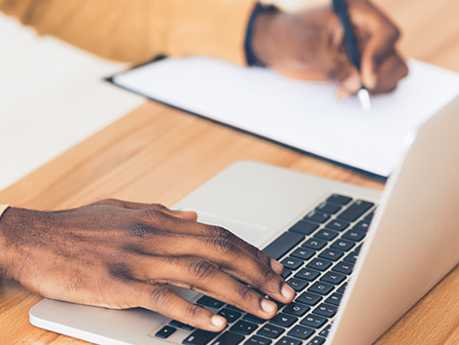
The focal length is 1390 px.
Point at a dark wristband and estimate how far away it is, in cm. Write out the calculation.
Pixel: (250, 32)
Endpoints: (248, 64), (262, 3)
Span in pixels = √((262 − 248)² + (64 − 3)²) = 63 px
Physical span ≈ 5.6 cm
Depth = focal length × physical span ÷ span in pixels = 1390 × 5.6 ÷ 63 = 123.6 cm
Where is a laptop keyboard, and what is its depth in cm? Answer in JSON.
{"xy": [312, 286], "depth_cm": 92.5}
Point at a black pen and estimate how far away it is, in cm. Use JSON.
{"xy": [347, 34], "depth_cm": 120.3}
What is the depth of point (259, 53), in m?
1.233
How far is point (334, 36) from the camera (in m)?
1.243
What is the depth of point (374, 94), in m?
1.190
